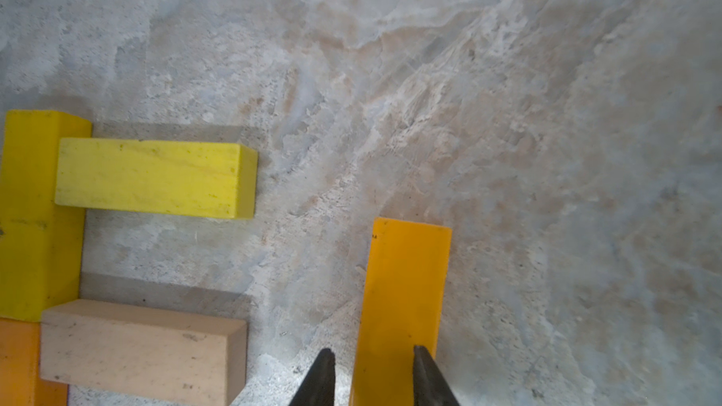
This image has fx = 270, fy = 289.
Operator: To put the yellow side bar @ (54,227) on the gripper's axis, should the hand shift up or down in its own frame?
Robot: Up
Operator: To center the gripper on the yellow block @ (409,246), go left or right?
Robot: Right
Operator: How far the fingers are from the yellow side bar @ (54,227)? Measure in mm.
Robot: About 156 millimetres
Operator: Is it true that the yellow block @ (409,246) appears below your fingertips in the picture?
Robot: No
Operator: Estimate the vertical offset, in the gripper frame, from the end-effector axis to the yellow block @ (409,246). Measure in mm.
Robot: Up 31 millimetres
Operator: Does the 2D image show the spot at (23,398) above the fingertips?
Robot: No
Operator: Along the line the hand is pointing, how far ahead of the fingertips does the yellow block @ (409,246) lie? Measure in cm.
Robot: About 2.0 centimetres
